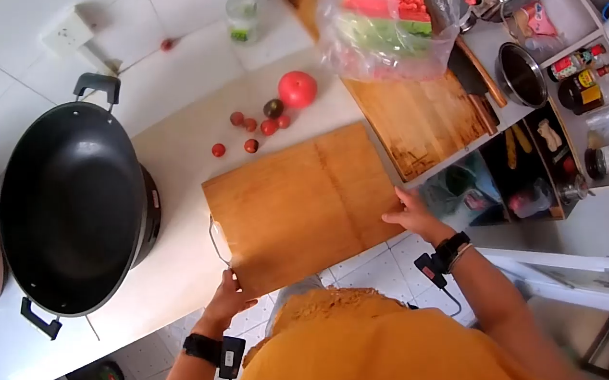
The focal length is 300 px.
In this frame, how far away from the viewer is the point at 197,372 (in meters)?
0.349

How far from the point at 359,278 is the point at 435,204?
1.589 ft

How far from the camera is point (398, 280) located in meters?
1.313

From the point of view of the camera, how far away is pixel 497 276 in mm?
348

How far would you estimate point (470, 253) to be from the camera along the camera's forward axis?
399mm

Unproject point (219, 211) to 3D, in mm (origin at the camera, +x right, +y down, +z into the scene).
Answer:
(-165, 40, 555)

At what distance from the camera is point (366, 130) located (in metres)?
0.611

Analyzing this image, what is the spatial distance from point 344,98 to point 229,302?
1.554ft

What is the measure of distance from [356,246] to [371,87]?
0.349 meters

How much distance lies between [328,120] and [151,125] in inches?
15.92

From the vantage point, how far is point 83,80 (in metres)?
0.363

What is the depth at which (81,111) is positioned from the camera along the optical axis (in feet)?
1.260

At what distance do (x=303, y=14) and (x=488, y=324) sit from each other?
75.3 centimetres

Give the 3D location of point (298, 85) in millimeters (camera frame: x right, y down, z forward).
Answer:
(-13, -208, 562)

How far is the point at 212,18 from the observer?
25.18 inches

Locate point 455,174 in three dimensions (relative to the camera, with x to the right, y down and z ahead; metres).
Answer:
(0.648, -0.076, 1.155)

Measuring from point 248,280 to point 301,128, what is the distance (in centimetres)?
31.7

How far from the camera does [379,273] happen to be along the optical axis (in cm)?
130.6
